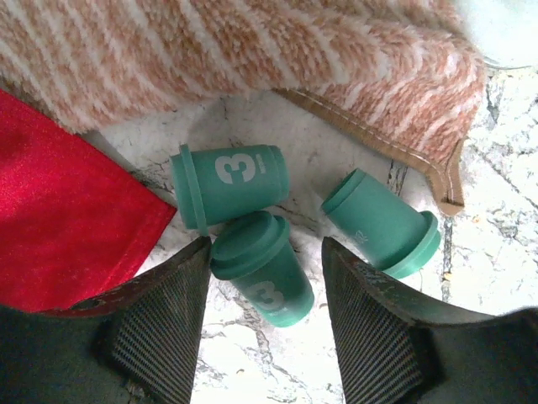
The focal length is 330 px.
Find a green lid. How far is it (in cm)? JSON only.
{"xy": [249, 243], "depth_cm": 12.7}
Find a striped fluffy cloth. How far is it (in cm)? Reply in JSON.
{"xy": [387, 69], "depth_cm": 10.0}
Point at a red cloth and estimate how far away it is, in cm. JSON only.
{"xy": [81, 223], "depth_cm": 14.4}
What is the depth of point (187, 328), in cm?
11.2
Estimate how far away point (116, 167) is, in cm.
14.1
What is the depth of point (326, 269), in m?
0.140
